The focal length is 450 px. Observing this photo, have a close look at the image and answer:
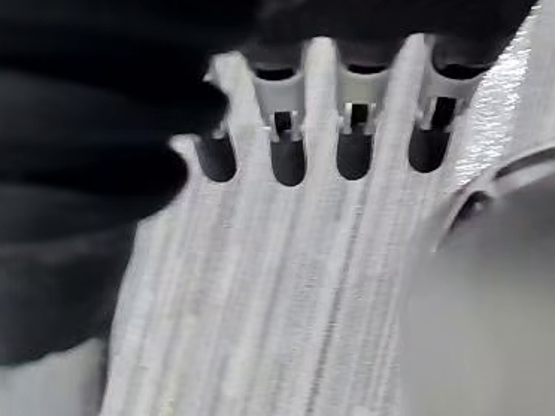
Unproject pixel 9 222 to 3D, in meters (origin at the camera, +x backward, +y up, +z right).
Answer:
(-0.069, -0.002, -0.041)

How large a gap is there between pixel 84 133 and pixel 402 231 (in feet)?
2.075

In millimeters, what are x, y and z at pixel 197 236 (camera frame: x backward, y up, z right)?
(-840, -54, -149)

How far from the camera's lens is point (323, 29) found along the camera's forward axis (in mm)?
88

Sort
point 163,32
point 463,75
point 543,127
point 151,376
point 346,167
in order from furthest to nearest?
point 151,376 > point 543,127 > point 346,167 > point 463,75 > point 163,32

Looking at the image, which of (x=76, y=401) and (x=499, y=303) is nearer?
(x=76, y=401)

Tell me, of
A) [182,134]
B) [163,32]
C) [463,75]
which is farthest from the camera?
[463,75]

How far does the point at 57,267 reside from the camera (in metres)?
0.078

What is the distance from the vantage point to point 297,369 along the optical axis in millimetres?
687

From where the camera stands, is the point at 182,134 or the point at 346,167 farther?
the point at 346,167

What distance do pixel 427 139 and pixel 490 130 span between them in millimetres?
560

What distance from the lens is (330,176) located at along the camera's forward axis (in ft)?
2.402

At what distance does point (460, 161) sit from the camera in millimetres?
645

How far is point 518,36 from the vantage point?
2.123 ft

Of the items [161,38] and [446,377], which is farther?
[446,377]

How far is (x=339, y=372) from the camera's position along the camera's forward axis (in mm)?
654

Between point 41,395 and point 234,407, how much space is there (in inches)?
27.53

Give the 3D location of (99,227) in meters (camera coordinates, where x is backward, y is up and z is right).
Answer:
(-0.076, -0.003, -0.030)

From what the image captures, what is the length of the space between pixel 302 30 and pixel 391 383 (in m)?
0.616

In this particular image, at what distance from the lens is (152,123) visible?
0.072 m

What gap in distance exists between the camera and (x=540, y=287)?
0.136 m

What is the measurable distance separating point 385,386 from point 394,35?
61.4cm

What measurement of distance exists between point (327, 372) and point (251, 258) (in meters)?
0.229
